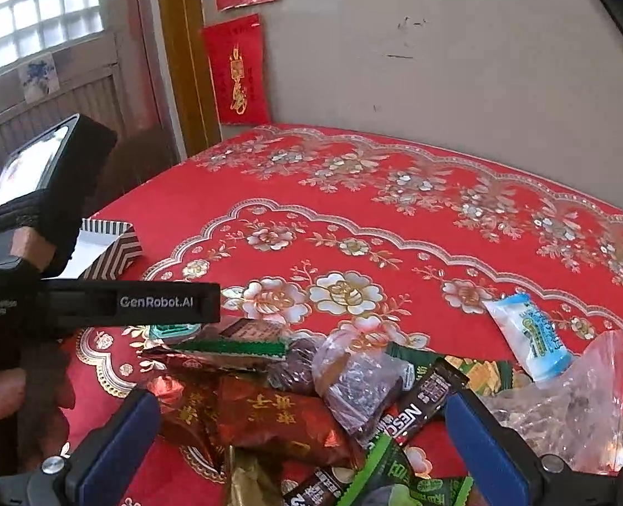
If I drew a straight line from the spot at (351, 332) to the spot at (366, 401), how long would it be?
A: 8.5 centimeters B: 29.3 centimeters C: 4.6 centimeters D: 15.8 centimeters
A
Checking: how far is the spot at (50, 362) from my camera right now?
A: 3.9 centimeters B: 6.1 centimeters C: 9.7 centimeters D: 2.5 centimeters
C
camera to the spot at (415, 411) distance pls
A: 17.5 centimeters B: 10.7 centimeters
A
